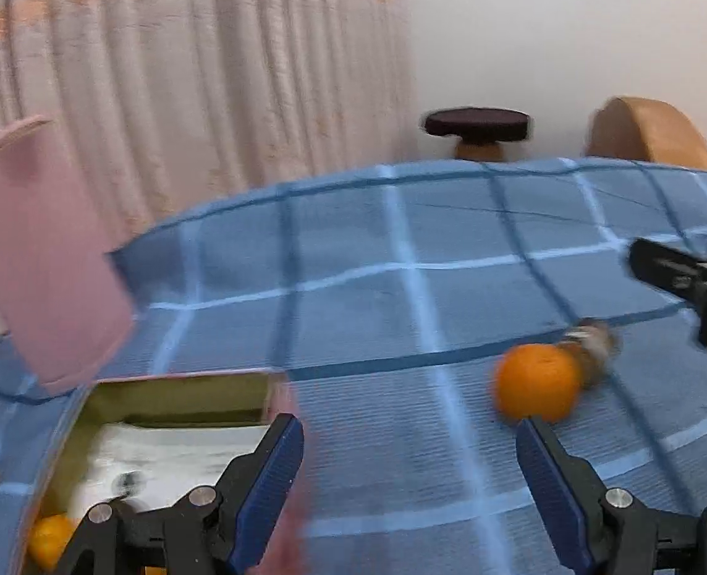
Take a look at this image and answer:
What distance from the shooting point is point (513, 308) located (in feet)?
0.866

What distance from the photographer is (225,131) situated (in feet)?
3.902

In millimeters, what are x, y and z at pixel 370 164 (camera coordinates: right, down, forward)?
(82, -694, 2075)

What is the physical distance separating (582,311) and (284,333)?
0.226 metres

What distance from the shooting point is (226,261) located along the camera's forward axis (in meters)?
0.359

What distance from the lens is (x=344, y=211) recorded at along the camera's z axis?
36.3cm

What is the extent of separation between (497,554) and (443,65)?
2659 mm

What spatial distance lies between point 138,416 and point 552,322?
30.0cm

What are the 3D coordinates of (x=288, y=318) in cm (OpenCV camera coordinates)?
(-5.2, 2.4, 30.0)

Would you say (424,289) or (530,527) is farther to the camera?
(424,289)

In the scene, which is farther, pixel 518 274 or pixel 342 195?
pixel 342 195

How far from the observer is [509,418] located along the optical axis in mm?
181

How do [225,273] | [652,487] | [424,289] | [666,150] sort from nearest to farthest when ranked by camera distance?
[652,487] → [424,289] → [225,273] → [666,150]

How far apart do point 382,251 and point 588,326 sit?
193mm

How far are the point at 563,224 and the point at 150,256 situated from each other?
434 millimetres

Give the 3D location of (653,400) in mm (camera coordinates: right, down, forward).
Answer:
(179, 66, 169)

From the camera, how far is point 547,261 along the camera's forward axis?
1.006ft

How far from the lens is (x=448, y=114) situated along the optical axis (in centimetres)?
198.7

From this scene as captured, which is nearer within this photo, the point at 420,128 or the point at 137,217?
the point at 137,217

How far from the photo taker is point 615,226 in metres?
0.325

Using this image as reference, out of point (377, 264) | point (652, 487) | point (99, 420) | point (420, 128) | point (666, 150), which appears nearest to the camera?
point (652, 487)

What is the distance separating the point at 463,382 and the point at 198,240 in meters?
0.292

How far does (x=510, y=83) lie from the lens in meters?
2.083
